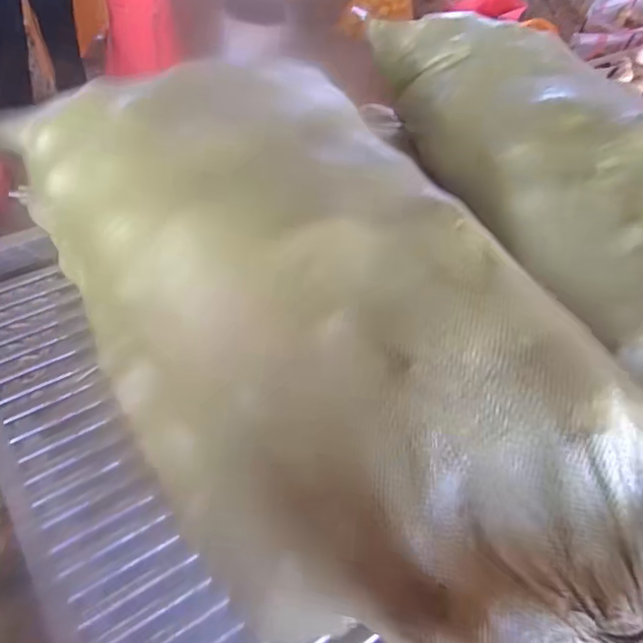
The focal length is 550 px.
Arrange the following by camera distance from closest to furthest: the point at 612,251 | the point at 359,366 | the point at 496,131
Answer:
the point at 359,366 < the point at 612,251 < the point at 496,131

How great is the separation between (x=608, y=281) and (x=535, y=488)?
0.266 m

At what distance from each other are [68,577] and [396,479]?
43.9cm

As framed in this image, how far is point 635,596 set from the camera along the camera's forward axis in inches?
18.10

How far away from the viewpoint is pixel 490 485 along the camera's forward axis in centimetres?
44.7

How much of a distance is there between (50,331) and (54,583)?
354 millimetres

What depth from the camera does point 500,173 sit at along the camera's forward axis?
639 mm

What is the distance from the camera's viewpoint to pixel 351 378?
0.437m

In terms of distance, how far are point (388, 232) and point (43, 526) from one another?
537 millimetres

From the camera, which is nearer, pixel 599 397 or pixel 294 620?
pixel 599 397

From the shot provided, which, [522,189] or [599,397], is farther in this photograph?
[522,189]

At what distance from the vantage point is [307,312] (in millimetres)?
439

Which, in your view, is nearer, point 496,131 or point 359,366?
point 359,366

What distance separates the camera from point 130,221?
1.646 feet

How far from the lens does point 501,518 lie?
44.8cm

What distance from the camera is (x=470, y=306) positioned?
46.1 centimetres

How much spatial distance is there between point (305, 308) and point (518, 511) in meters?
0.222

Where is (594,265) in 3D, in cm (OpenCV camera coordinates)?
(28.3, -6.2, 61.1)

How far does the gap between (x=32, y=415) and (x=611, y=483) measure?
672 millimetres

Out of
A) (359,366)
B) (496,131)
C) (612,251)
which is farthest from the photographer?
(496,131)

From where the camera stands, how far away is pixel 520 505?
449 mm

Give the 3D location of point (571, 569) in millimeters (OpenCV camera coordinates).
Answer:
(184, 184, 454)

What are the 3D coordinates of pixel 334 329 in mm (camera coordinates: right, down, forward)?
(8, 5, 436)
